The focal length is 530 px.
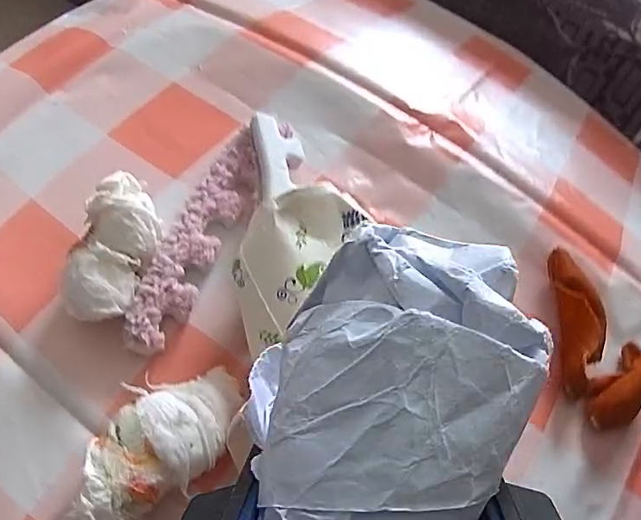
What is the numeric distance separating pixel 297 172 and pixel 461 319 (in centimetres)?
20.4

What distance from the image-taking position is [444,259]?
105 millimetres

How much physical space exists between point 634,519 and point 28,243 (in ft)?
1.101

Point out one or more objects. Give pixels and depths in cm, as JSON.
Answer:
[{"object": "crumpled blue paper", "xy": [399, 412], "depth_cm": 8.8}, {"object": "shorter", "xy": [623, 386], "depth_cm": 23.1}, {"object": "longer", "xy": [575, 309], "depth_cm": 25.3}]

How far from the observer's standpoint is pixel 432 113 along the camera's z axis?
31.9 cm

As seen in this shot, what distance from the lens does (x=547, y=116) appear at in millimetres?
360

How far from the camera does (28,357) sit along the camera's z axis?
208 millimetres

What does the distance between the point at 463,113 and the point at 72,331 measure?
263 millimetres

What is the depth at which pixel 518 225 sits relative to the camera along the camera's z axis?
28.8 cm

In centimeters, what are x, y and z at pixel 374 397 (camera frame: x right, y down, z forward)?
(0.9, 2.4, 8.9)

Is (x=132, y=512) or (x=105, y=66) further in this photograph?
(x=105, y=66)

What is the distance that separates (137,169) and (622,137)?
0.371m

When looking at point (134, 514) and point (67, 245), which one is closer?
point (134, 514)

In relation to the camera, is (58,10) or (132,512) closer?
(132,512)

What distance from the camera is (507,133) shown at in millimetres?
330

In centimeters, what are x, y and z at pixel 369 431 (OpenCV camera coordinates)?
(0.8, 3.0, 8.8)

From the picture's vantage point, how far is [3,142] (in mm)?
266

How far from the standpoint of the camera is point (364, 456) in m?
0.087
